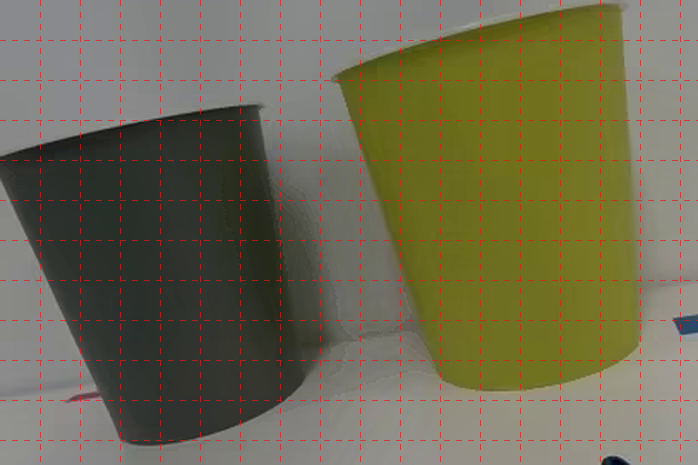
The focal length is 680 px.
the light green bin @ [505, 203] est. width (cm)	17.0
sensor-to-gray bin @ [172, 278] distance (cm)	47.2
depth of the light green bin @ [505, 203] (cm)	42.1
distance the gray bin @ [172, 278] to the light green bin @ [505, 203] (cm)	23.6
